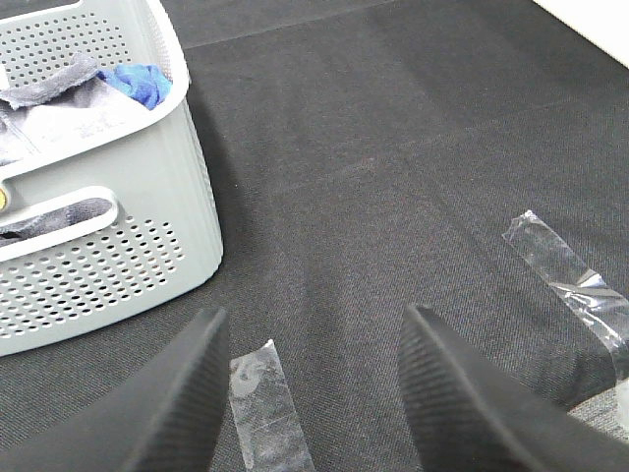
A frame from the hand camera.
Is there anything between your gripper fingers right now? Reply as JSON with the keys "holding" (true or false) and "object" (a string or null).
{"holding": false, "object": null}
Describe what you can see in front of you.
A light grey plastic container with small holes in its sides stands at the left, with some cloths inside it. It rests on a dark, fabric-covered surface that is mostly empty, with strips of clear tape stuck to it near the front and at the right. Two dark, blurry gripper fingers reach in from the bottom of the view.
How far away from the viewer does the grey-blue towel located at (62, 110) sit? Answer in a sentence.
Relative to the camera, the grey-blue towel located at (62, 110) sits at a depth of 46.4 centimeters.
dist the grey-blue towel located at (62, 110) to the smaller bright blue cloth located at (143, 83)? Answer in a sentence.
The estimated distance from the smaller bright blue cloth located at (143, 83) to the grey-blue towel located at (62, 110) is 8.3 centimeters.
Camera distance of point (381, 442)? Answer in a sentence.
From the lens, point (381, 442) is about 35.1 centimeters away.
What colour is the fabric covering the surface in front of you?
Black or very dark grey
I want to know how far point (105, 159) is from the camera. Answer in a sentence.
Measured from the camera, point (105, 159) is 29.7 centimeters away.
